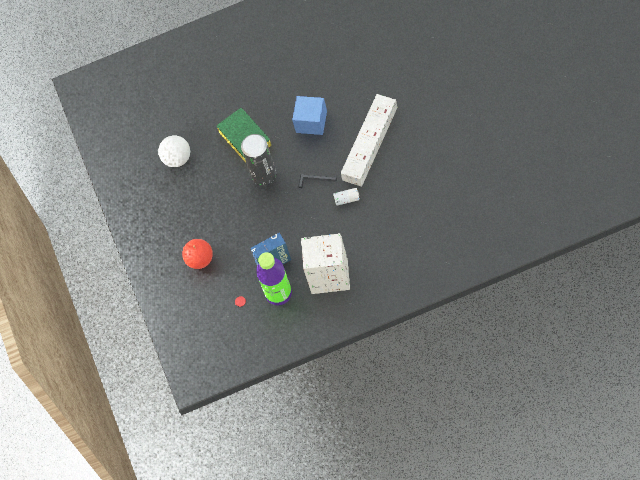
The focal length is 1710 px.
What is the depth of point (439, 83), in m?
3.63
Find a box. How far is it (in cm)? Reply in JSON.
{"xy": [273, 248], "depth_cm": 342.1}
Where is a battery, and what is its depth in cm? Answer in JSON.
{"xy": [346, 196], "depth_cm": 351.5}
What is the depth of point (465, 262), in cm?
344.5
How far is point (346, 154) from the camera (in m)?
3.58
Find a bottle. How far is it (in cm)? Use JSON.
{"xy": [273, 279], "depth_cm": 335.2}
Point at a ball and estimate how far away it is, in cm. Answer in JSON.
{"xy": [174, 151], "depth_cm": 357.0}
